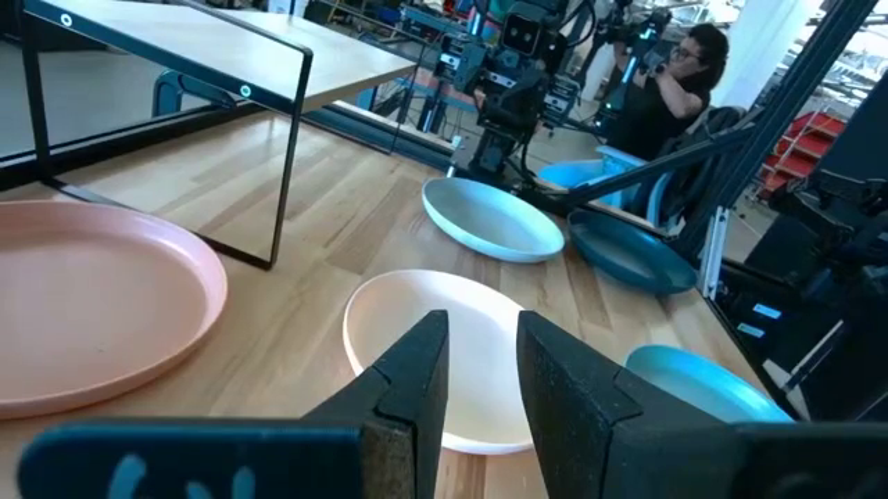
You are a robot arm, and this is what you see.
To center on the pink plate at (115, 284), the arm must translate left.
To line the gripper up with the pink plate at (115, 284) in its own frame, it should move 23.9 cm to the left and 7.0 cm down.
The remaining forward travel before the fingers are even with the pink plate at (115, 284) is 18.3 cm.
